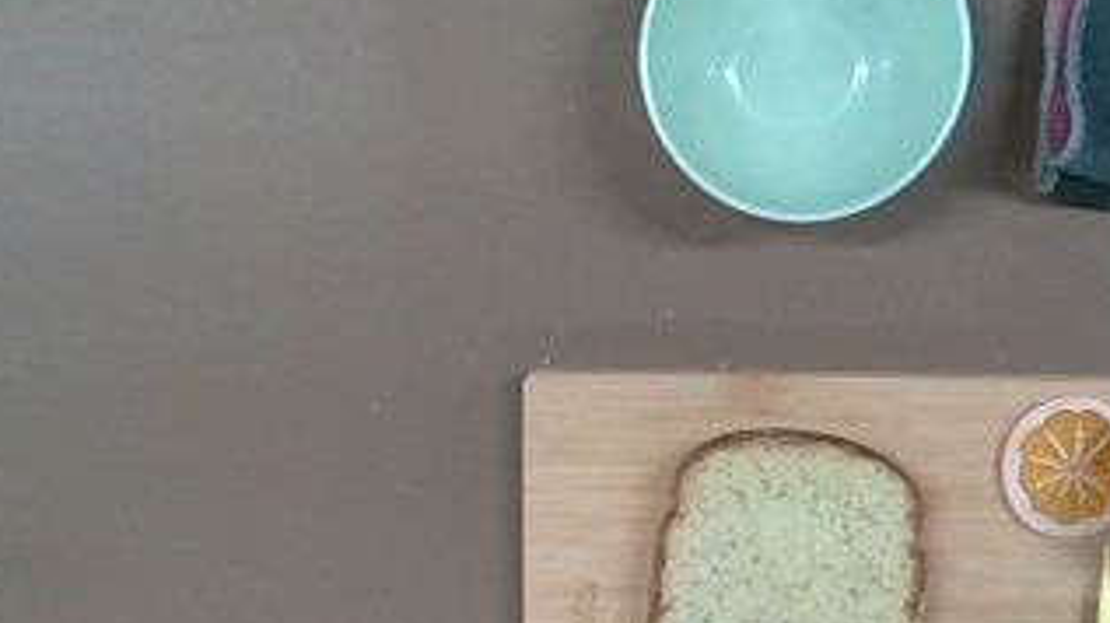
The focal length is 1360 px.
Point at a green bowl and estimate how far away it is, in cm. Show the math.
Position in the image: (807, 36)
Edges: (642, 54), (971, 54)
Apparent span = 971 - 642 = 329 px
Actual span ~ 12.0 cm
Depth = focal length * actual span / apparent span = 1360 * 12.0 / 329 = 49.6 cm
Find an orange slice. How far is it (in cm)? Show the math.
Position in the image: (1062, 456)
Edges: (1048, 532), (1082, 397)
Apparent span = sqrt((1082 - 1048)**2 + (532 - 397)**2) = 139 px
Actual span ~ 5.6 cm
Depth = focal length * actual span / apparent span = 1360 * 5.6 / 139 = 54.8 cm
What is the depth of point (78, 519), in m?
0.597
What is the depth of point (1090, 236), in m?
0.546
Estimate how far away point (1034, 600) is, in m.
0.555
